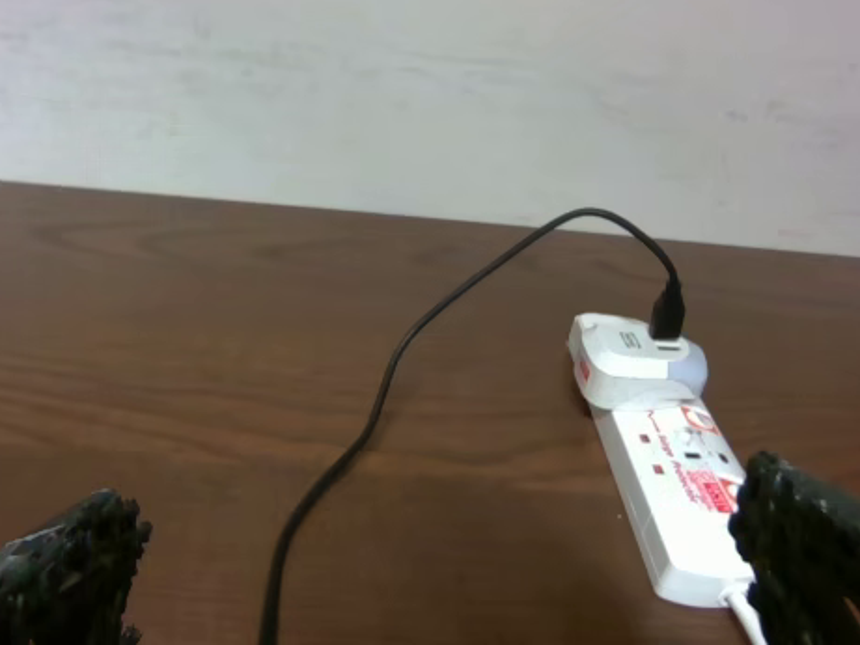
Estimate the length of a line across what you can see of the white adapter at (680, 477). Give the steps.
True size ~ 15.8 cm
Edges: (621, 318), (728, 604)
Apparent size = sqrt((728 - 621)**2 + (604 - 318)**2) = 305 px
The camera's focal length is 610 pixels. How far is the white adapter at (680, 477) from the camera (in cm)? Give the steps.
Distance from the camera = focal length * true size / apparent size = 610 * 15.8 / 305 = 31.6 cm
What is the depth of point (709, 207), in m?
0.613
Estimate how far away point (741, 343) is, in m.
0.465
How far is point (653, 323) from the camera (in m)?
0.347
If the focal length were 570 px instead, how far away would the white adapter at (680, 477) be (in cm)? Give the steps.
Distance from the camera = focal length * true size / apparent size = 570 * 15.8 / 305 = 29.5 cm
